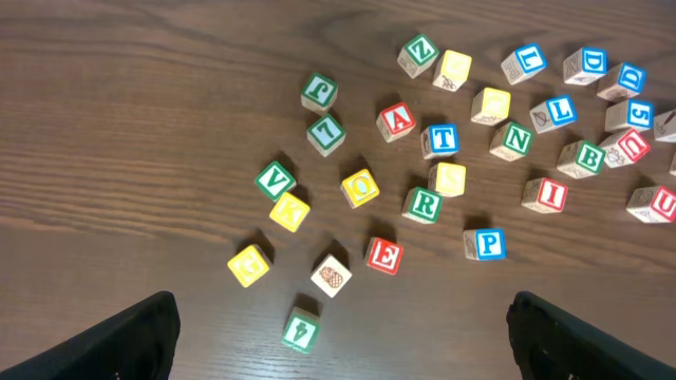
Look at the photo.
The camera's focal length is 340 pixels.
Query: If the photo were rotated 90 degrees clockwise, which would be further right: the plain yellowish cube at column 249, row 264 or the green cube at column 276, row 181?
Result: The green cube.
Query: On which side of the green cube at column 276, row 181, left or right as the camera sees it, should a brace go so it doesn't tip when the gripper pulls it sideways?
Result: Right.
